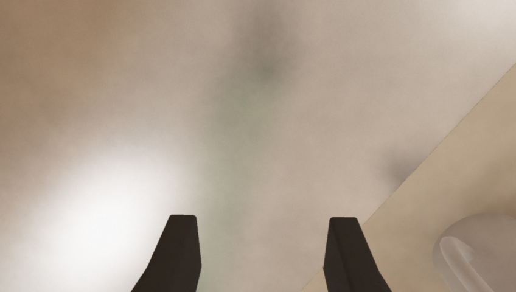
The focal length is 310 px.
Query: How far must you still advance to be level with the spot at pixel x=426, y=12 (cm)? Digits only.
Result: 13.5
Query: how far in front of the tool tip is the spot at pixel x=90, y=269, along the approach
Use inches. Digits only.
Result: 5.0
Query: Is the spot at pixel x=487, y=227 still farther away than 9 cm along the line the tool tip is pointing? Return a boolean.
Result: true
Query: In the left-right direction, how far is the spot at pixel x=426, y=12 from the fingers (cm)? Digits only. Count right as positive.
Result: 9.5
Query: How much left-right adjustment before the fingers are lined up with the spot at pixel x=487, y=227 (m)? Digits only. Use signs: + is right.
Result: 0.160
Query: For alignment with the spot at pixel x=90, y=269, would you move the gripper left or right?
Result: left
